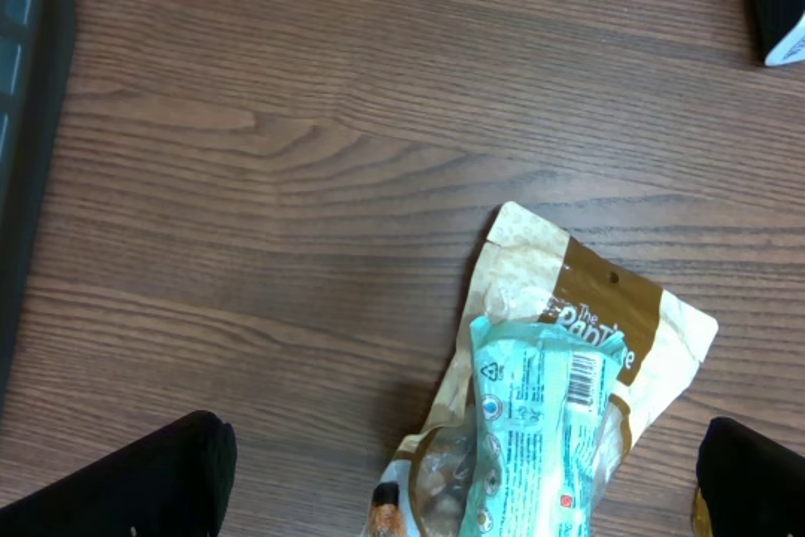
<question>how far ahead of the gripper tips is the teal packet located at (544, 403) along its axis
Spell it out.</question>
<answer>twelve centimetres</answer>
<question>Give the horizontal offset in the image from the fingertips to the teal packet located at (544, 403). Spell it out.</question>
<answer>four centimetres right</answer>
